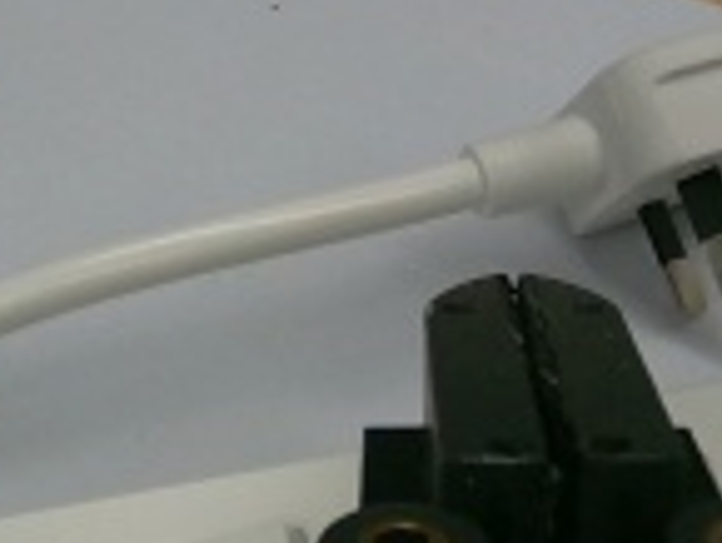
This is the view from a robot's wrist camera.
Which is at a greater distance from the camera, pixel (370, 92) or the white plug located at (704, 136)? pixel (370, 92)
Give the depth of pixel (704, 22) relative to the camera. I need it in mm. 201 mm
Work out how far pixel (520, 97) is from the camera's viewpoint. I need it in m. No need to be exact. 0.19 m
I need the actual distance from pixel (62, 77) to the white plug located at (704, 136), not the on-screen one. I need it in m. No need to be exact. 0.12 m
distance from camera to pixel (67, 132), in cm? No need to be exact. 19 cm
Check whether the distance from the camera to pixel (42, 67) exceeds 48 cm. no
